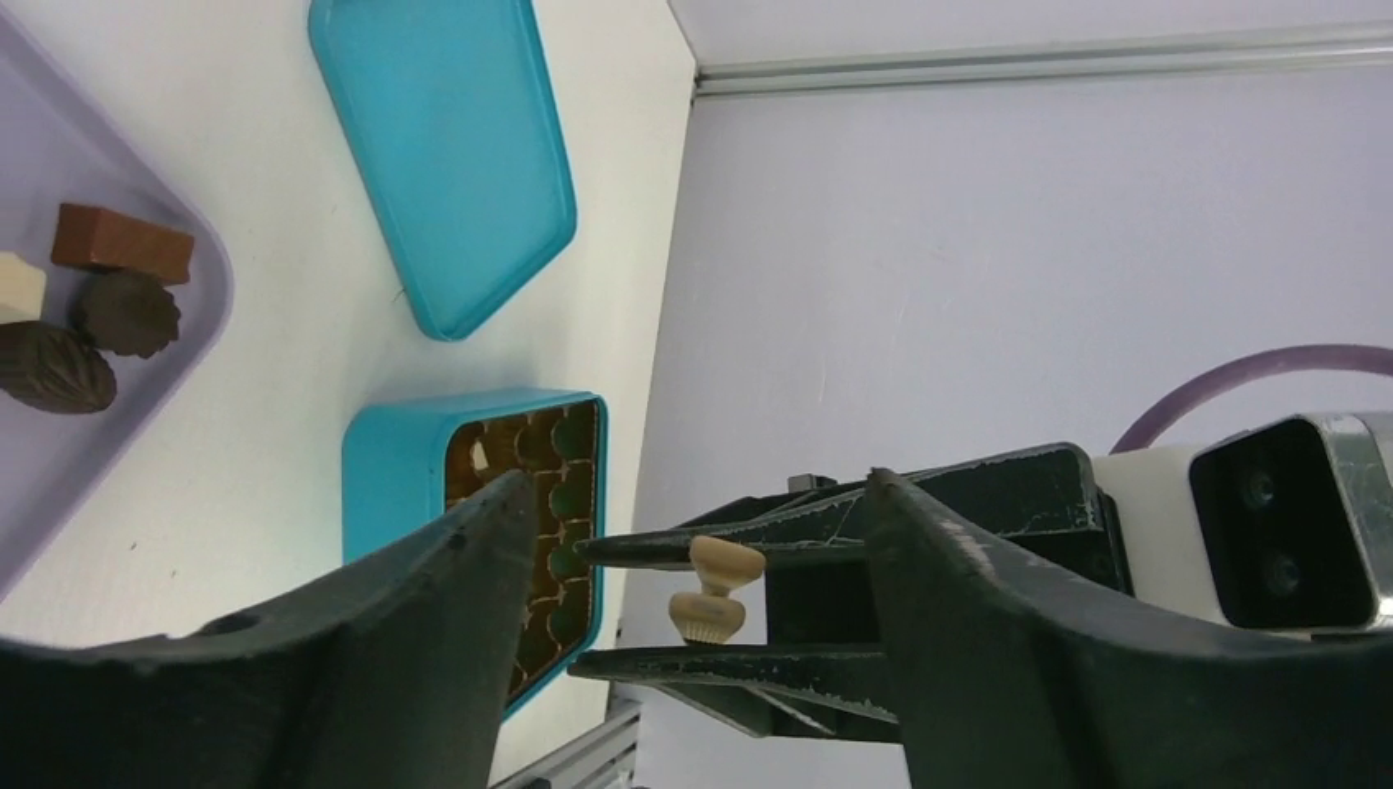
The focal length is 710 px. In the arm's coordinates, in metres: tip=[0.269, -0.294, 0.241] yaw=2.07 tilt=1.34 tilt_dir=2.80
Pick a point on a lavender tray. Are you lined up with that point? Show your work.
Lavender tray: pixel (69, 163)
Where the gripper would land if lowered vertically: left of the image
Gap right in the image ≈ 0.029 m
Gap up in the image ≈ 0.081 m
Image right, in the arm's axes = (cos(yaw), sin(yaw)) = (cos(2.07), sin(2.07)) = (-0.479, 0.878)
Image up, in the arm's axes = (-sin(yaw), cos(yaw)) = (-0.878, -0.479)
Move = gap right × image right + gap up × image up = 0.029 × (-0.479, 0.878) + 0.081 × (-0.878, -0.479) = (-0.085, -0.013) m
Target = tip + move = (0.269, -0.294) + (-0.085, -0.013) = (0.184, -0.307) m
Length of the move = √((-0.085)² + (-0.013)²) = 0.086 m
Lined up (within 0.02 m)? 0.086 ≥ 0.02, so no
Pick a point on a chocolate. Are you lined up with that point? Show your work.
Chocolate: pixel (124, 311)
Where the gripper would land if lowered vertically: left of the image
Gap right in the image ≈ 0.029 m
Gap up in the image ≈ 0.032 m
Image right, in the arm's axes = (cos(yaw), sin(yaw)) = (cos(2.07), sin(2.07)) = (-0.479, 0.878)
Image up, in the arm's axes = (-sin(yaw), cos(yaw)) = (-0.878, -0.479)
Move = gap right × image right + gap up × image up = 0.029 × (-0.479, 0.878) + 0.032 × (-0.878, -0.479) = (-0.042, 0.010) m
Target = tip + move = (0.269, -0.294) + (-0.042, 0.010) = (0.227, -0.284) m
Length of the move = √((-0.042)² + 0.010²) = 0.043 m
Lined up (within 0.02 m)? 0.043 ≥ 0.02, so no
